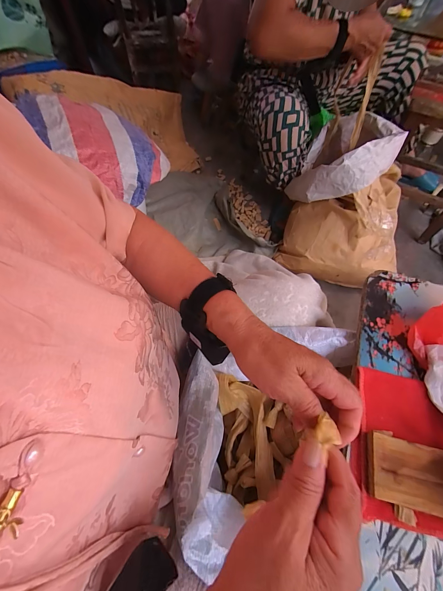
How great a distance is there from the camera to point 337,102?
101.8 centimetres

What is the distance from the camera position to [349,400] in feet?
0.71

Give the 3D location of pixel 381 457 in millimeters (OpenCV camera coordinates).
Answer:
(168, 169, 276)

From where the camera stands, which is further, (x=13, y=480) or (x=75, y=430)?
(x=75, y=430)

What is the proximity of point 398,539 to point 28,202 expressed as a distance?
43.0cm

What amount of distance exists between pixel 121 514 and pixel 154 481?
34mm

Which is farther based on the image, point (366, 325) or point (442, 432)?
point (366, 325)

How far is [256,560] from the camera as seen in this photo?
157mm

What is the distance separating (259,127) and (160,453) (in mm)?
821

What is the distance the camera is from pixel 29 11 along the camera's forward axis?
3.264 feet

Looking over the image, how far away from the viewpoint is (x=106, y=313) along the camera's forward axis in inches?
7.81

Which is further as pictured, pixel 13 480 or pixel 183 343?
pixel 183 343

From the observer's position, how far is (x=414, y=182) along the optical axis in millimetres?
1223

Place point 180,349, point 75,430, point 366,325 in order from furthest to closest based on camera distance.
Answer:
point 180,349, point 366,325, point 75,430

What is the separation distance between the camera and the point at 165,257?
11.19 inches

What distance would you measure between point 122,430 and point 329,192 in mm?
815

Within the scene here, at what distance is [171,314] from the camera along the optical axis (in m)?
0.44

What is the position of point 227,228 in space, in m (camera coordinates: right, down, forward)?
(0.026, -0.264, 1.043)

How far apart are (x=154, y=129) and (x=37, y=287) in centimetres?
135.7

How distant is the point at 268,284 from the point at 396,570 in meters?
0.33

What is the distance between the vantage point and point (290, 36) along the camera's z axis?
64.4 centimetres

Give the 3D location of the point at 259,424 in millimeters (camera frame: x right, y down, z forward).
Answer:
(58, 195, 397)

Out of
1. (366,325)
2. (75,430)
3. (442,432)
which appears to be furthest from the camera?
(366,325)
